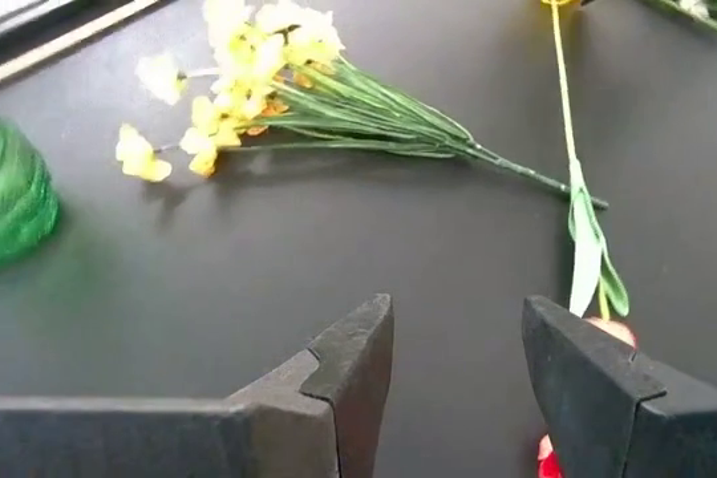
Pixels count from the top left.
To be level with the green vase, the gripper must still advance 0.124 m.
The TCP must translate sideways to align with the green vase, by 0.223 m to the left.
